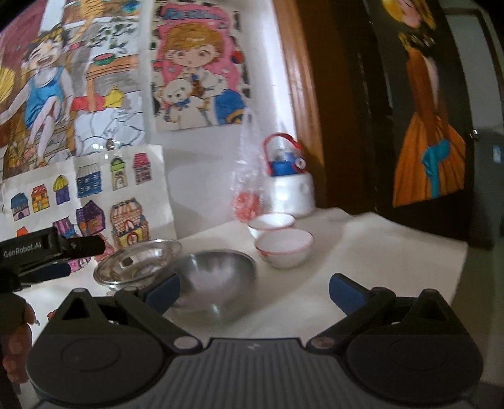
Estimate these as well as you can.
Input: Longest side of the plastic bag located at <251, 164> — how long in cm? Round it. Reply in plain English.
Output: I'd guess 23 cm.
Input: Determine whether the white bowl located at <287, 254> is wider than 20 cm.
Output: nope
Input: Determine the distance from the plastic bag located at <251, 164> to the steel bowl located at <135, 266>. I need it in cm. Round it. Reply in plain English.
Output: Somewhere around 31 cm.
